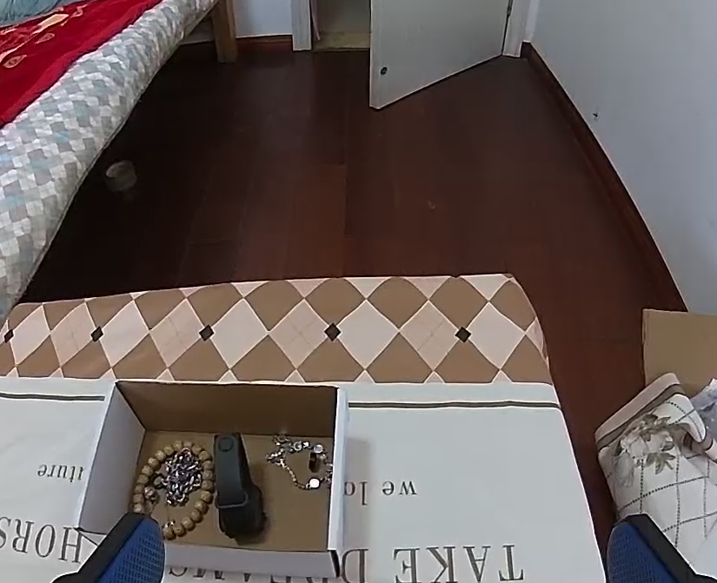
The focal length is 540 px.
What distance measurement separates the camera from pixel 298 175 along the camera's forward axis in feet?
4.739

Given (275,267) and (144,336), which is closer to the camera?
(144,336)

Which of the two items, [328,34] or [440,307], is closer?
[440,307]

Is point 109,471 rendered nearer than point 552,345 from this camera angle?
Yes

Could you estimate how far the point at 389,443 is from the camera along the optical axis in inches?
16.41

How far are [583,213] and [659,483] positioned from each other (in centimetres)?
89.6

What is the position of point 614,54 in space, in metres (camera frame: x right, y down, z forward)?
(0.703, -0.696, 1.289)

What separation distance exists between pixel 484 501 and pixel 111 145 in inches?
66.15

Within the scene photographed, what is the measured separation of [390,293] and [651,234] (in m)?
0.951

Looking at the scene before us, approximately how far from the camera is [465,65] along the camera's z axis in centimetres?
191.3

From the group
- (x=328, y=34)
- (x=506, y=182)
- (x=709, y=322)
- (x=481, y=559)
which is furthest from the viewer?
(x=328, y=34)

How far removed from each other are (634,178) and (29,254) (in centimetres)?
134.2

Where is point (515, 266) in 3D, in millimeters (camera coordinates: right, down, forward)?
(361, -63, 1204)

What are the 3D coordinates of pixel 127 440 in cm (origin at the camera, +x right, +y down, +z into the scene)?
(-18.6, 11.3, 38.7)

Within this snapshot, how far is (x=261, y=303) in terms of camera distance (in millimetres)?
520

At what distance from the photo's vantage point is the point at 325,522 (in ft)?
1.214

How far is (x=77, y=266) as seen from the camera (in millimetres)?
1230

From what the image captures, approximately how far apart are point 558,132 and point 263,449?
1.581 metres

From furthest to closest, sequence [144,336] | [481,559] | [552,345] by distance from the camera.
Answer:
[552,345], [144,336], [481,559]

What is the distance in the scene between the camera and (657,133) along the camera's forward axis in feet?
3.642

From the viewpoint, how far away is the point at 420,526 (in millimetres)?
368

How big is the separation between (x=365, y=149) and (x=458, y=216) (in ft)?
1.259

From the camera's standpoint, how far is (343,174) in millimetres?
1445
